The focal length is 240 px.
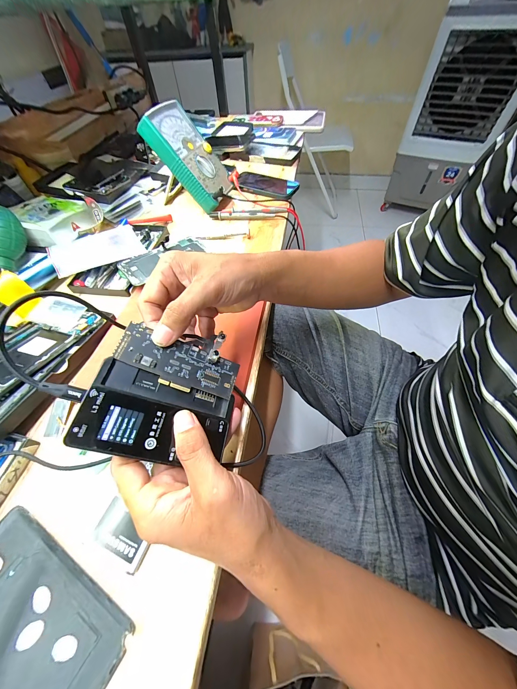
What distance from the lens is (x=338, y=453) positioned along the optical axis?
1.356 feet

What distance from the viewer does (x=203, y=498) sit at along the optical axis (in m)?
0.146

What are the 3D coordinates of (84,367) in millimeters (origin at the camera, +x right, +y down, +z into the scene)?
(-206, 27, 287)

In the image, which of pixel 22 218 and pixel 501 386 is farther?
pixel 22 218

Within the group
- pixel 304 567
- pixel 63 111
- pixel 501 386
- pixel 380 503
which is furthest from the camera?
pixel 63 111

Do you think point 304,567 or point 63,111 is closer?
point 304,567

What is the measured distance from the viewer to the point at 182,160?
1.419 ft

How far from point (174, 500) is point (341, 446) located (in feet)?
1.093

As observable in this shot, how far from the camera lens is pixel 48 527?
0.205 metres

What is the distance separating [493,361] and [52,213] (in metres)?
0.661

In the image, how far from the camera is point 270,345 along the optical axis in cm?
40.0

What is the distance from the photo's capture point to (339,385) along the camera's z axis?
16.06 inches

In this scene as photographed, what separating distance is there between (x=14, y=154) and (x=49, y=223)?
22.6 cm

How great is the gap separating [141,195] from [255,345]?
43.6 centimetres

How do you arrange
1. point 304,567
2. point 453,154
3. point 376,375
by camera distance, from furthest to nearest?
point 453,154 → point 376,375 → point 304,567

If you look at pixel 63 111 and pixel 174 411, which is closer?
pixel 174 411

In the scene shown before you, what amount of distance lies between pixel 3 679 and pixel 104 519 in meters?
0.094

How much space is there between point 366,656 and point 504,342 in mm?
236

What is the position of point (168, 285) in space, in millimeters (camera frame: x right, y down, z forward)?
(-81, -53, 218)

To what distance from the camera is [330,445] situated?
17.10 inches

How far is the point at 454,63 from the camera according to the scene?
123.2 cm

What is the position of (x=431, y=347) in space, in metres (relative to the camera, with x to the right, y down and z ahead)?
(0.861, 0.017, 1.205)

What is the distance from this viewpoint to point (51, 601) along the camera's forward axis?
0.181 m
